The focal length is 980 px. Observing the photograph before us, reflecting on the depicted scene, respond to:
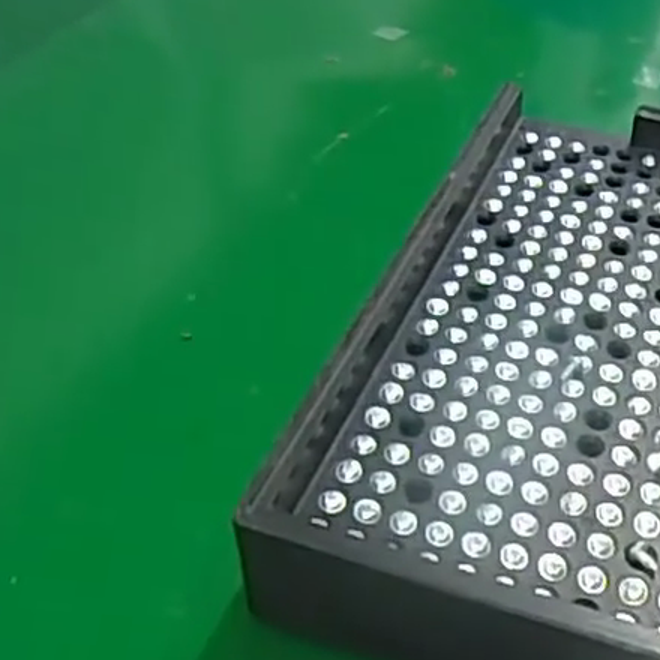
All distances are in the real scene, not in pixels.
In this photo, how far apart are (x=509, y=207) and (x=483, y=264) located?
21 mm

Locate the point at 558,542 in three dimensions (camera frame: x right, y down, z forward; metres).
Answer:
(0.036, 0.032, 0.154)

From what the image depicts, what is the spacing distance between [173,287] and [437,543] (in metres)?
0.77

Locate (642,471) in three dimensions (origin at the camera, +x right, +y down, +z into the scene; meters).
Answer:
(0.052, 0.023, 0.161)

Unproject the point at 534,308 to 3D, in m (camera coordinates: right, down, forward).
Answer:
(0.041, -0.004, 0.192)

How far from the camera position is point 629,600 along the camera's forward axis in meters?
0.15

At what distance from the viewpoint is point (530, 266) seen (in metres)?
0.20

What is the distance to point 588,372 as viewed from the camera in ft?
0.58

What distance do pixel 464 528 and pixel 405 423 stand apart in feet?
0.08

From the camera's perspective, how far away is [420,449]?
0.17 meters

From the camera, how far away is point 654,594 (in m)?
0.15

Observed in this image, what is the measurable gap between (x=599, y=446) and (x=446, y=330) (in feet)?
0.12

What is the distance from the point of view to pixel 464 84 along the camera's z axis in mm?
780

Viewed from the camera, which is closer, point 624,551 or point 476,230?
point 624,551

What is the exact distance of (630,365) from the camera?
7.02 inches

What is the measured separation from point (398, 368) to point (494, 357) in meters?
0.02

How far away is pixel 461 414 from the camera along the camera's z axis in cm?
17.4

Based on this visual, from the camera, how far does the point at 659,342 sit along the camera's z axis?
18.2 centimetres
